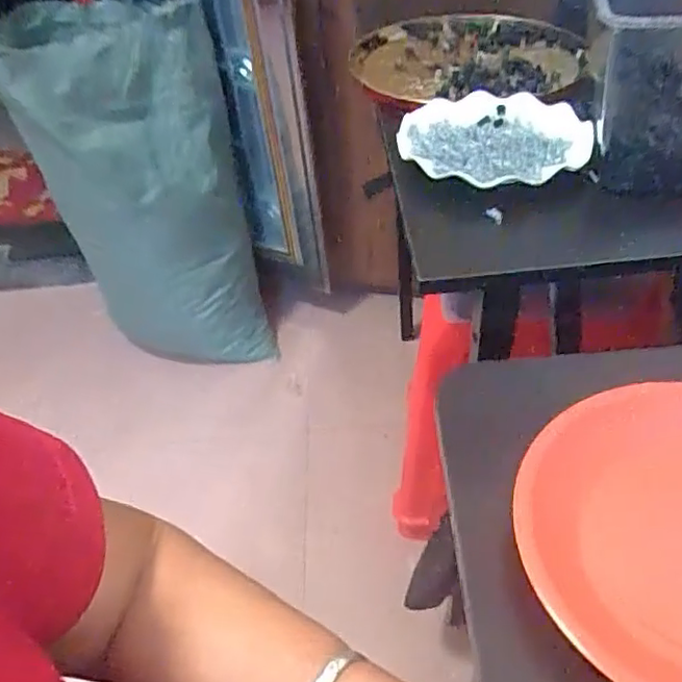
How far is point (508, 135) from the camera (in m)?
0.62
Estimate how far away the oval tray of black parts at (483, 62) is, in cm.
84.4
